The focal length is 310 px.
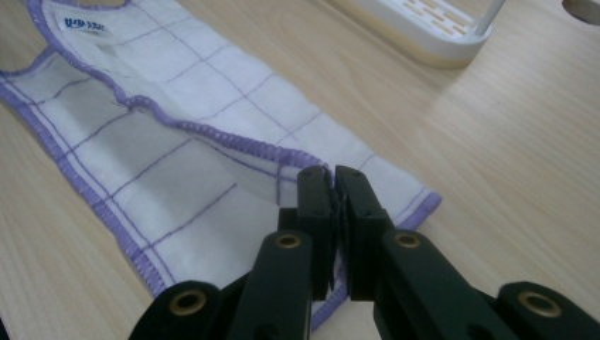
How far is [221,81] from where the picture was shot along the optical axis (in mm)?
225

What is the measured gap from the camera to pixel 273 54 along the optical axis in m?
0.244

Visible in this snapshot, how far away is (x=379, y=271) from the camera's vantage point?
0.071 meters

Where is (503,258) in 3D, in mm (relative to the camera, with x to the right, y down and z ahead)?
(117, 51, 176)

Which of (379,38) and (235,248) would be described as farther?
(379,38)

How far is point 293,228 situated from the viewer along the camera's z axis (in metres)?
0.082

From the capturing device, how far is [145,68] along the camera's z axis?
0.226 metres

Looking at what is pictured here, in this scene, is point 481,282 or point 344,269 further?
point 481,282

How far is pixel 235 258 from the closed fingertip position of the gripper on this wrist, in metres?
0.075

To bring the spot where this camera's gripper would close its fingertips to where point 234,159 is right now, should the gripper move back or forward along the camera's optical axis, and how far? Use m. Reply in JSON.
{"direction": "forward", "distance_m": 0.069}

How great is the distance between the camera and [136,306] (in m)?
0.148

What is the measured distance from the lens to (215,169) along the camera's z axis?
183 millimetres

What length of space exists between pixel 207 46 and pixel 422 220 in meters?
0.203

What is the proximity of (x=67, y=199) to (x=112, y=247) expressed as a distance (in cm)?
4.2

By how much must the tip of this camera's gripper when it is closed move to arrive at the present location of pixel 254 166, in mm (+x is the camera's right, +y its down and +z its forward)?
(-35, -8, 64)

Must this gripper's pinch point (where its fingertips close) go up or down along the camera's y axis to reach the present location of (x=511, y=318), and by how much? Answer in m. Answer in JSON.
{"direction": "down", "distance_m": 0.019}

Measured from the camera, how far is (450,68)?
0.822 feet

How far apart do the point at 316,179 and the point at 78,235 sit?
0.143 meters

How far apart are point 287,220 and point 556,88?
28.5 cm

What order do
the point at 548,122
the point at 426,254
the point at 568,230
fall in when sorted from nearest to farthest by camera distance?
the point at 426,254, the point at 568,230, the point at 548,122

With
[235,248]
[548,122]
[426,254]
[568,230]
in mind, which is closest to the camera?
[426,254]

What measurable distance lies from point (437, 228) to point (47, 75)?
280 millimetres

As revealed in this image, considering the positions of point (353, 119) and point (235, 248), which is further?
point (353, 119)

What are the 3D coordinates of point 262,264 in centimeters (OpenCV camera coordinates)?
(-0.7, 1.9, 6.2)

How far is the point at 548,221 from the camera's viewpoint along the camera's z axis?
190mm

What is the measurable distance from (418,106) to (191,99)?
0.539ft

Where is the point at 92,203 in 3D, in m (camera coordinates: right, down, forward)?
(-0.116, 0.019, 0.171)
